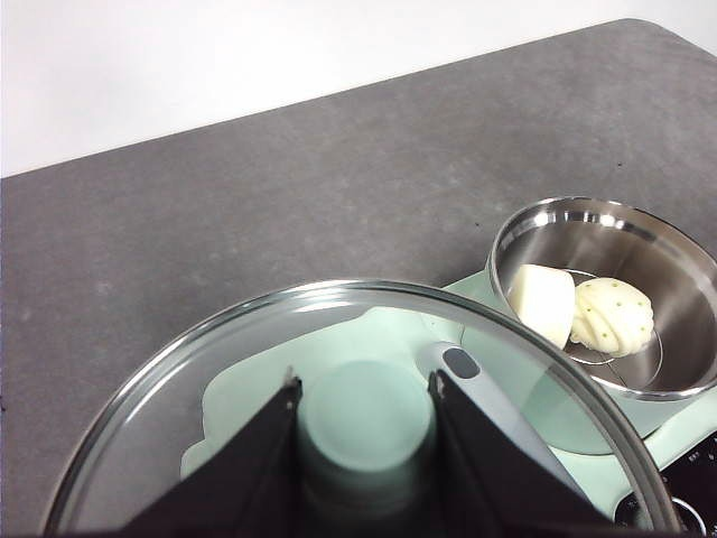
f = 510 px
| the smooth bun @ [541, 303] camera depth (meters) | 0.334 |
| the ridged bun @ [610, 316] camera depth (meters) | 0.345 |
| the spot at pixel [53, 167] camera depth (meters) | 0.565 |
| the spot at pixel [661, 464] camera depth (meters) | 0.336 |
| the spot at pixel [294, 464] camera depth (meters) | 0.106 |
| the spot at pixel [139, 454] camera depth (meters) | 0.152 |
